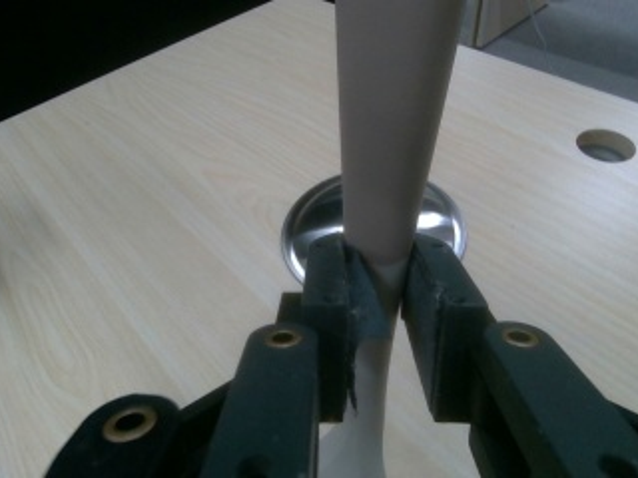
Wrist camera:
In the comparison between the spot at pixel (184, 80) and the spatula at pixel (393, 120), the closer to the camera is the spatula at pixel (393, 120).
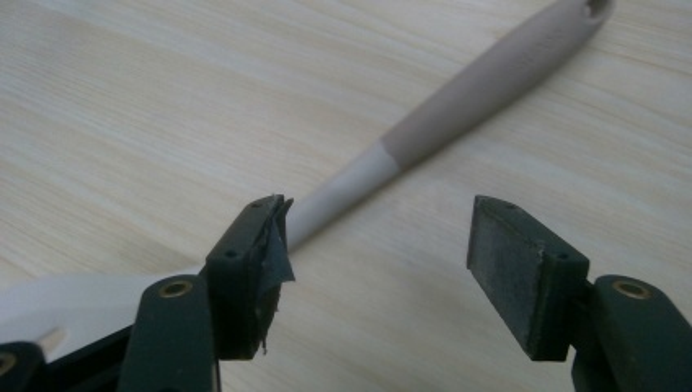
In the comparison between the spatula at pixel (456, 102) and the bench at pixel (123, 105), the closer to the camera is the spatula.
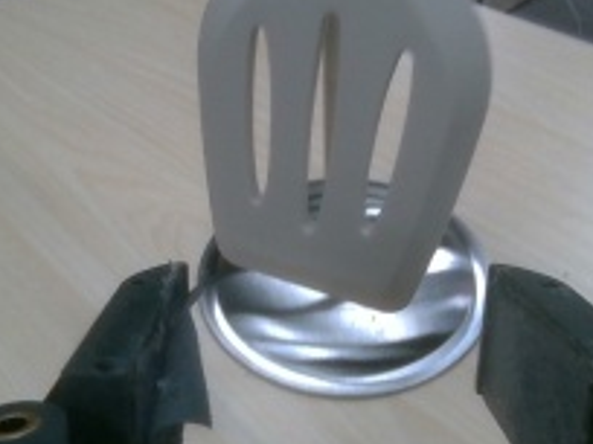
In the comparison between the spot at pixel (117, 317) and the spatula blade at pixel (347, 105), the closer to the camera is the spot at pixel (117, 317).
